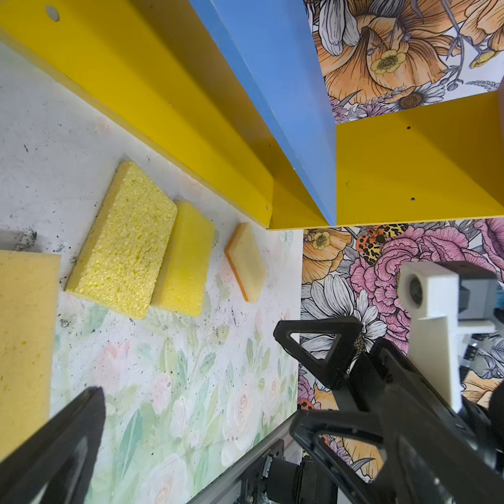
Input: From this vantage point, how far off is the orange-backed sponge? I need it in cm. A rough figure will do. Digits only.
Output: 47
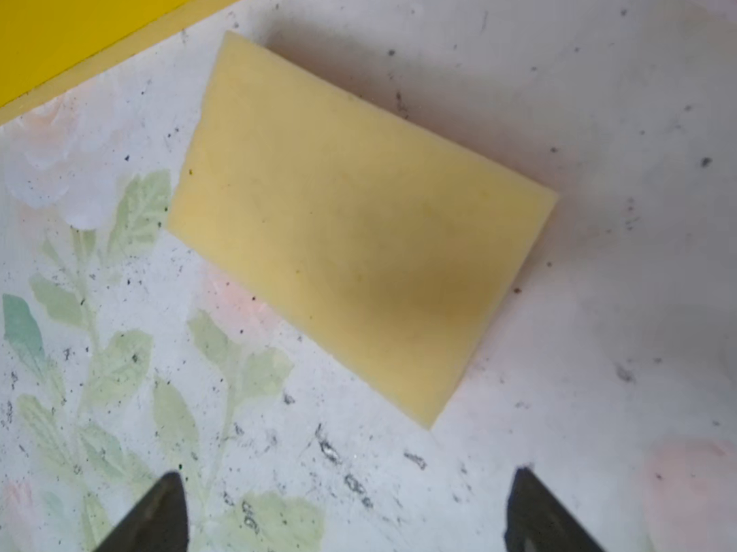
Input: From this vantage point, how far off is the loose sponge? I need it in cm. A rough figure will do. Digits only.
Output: 13
